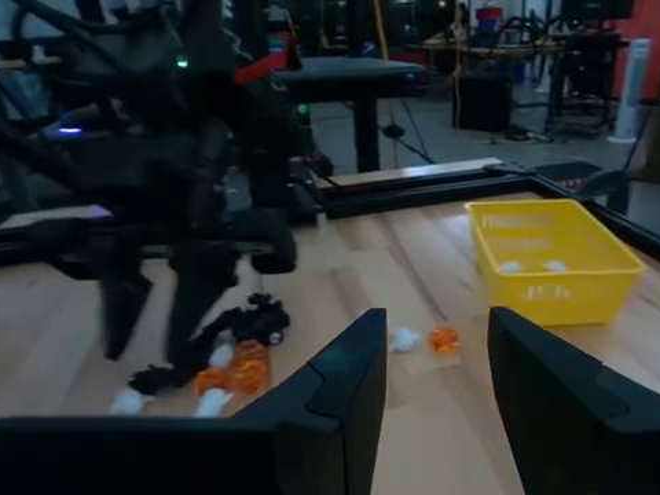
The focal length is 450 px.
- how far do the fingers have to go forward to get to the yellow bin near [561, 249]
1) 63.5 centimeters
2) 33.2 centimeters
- 2)
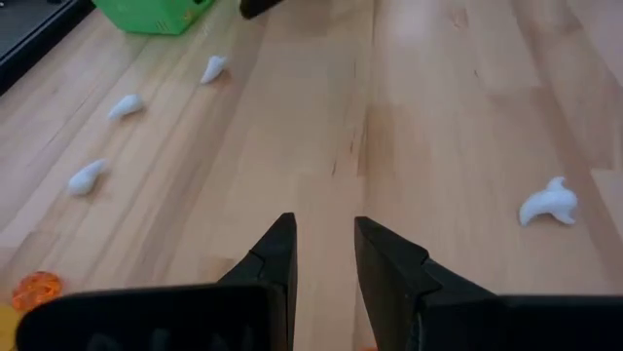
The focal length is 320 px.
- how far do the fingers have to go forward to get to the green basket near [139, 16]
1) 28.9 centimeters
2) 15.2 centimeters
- 1)
